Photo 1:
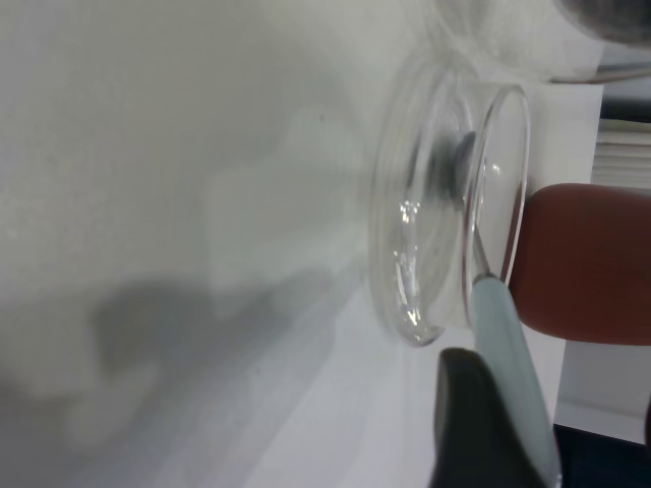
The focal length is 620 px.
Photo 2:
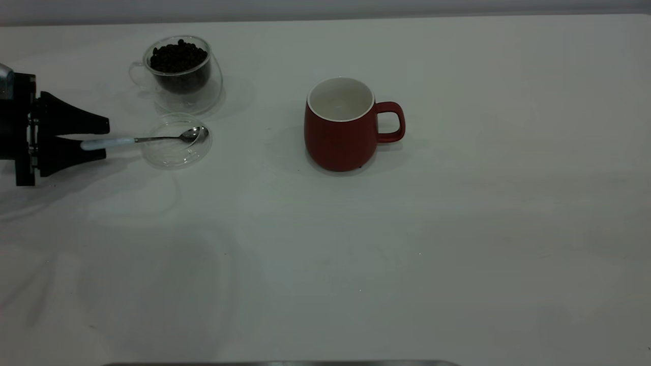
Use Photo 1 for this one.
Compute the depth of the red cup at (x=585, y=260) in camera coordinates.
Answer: 0.335 meters
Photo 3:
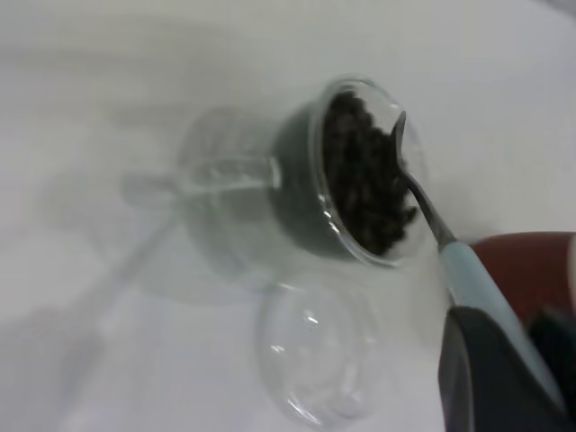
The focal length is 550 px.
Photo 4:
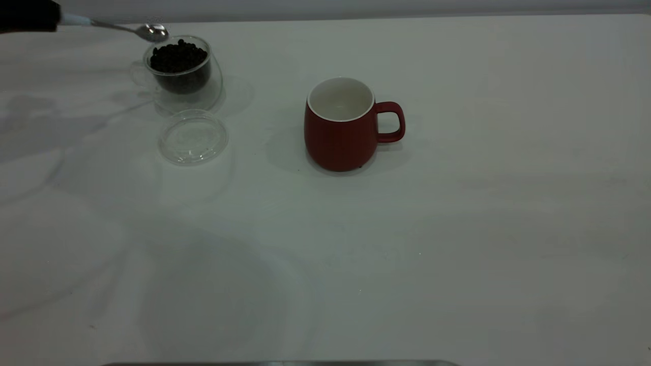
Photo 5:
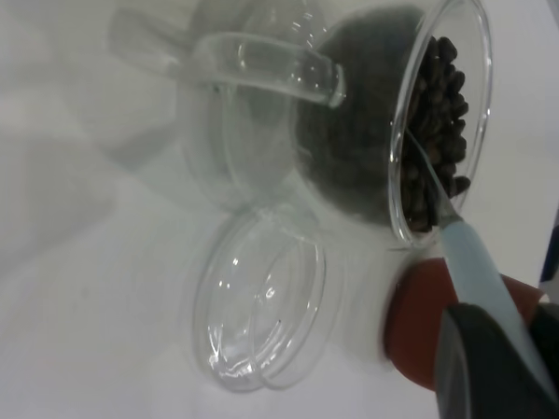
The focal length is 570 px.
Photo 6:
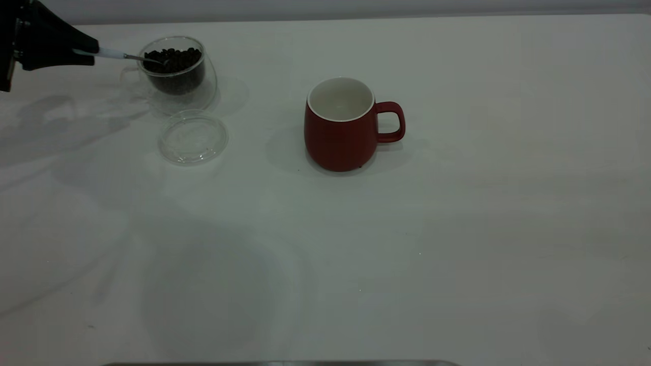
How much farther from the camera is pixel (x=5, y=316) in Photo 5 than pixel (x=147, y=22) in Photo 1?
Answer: 0.079 meters
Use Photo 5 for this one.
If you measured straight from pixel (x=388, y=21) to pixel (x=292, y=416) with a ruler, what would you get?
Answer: 0.219 meters
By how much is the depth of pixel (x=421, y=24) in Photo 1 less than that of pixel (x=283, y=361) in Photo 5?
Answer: 0.118 meters
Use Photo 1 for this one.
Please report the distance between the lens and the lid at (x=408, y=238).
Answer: 0.194 meters
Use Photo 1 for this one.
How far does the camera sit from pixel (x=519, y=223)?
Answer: 0.357 meters
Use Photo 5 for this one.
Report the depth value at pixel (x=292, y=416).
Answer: 0.317 meters
